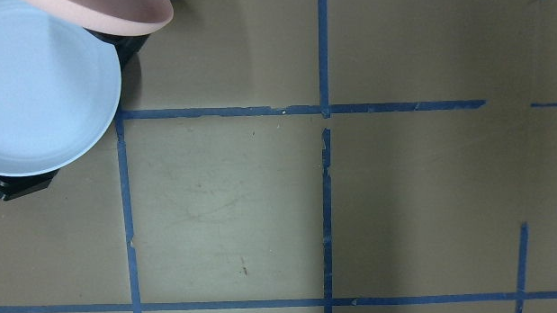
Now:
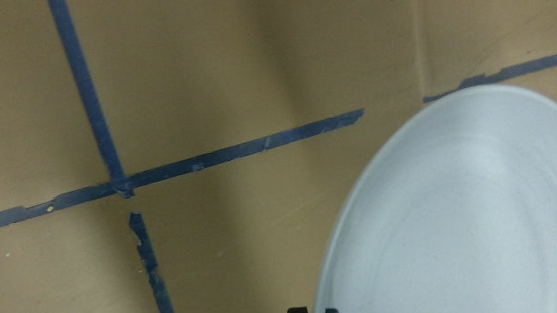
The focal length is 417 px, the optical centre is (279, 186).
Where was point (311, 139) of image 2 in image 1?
[446, 111]
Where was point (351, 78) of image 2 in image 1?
[482, 78]
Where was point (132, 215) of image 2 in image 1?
[325, 129]
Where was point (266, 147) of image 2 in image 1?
[416, 108]
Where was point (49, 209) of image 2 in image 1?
[283, 112]
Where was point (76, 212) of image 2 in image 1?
[296, 119]
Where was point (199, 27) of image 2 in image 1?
[396, 28]
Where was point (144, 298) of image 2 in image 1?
[316, 184]
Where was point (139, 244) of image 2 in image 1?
[324, 148]
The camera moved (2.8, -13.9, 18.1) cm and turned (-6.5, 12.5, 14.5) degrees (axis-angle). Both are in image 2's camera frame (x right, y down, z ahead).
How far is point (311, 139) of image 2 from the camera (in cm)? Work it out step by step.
Same point in image 1: (446, 111)
Lens distortion: small
Without the rotation = (446, 111) rotated by (6.5, -12.5, -14.5) degrees = (323, 39)
Shift in y = 39 - 139 = -100 px
Pixels from centre = 39 - 186 = -147 px
Depth = (focal length * move down - pixels from centre * move ahead) / shift = (417 * (-13.9) - (-147) * 18.1) / (-100) = (-5796.3 - (-2660.7)) / (-100) = -3135.6 / (-100) = 31.4 cm
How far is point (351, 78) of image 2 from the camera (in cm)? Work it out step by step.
Same point in image 1: (482, 78)
Lens distortion: small
Without the rotation = (482, 78) rotated by (6.5, -12.5, -14.5) degrees = (348, 0)
Shift in y = 0 - 78 = -78 px
Pixels from centre = 0 - 186 = -186 px
Depth = (focal length * move down - pixels from centre * move ahead) / shift = (417 * (-13.9) - (-186) * 18.1) / (-78) = (-5796.3 - (-3366.6)) / (-78) = -2429.7 / (-78) = 31.1 cm
